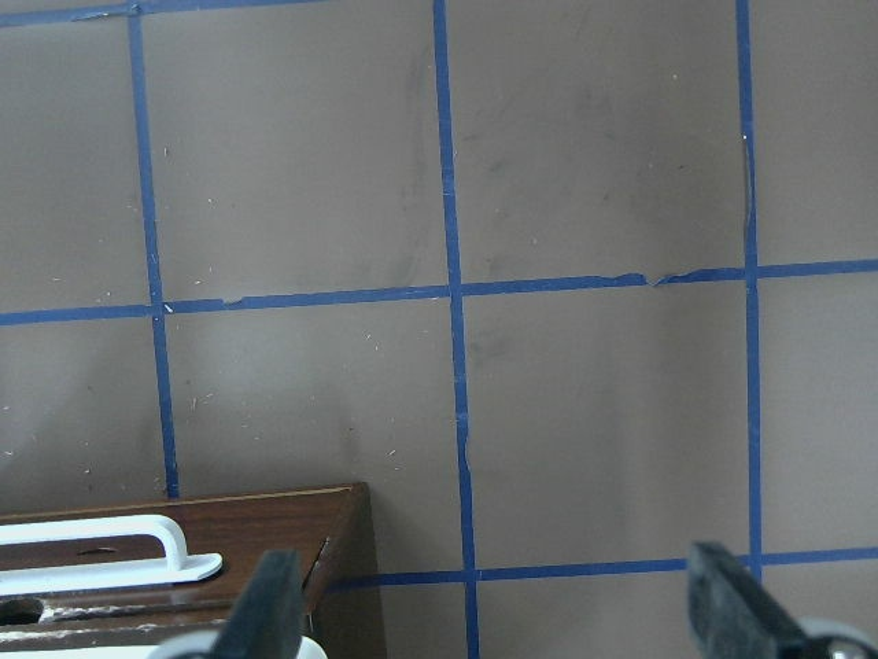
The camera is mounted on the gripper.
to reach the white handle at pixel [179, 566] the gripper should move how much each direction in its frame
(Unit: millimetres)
Left by 180 mm, down by 115 mm, forward by 229 mm
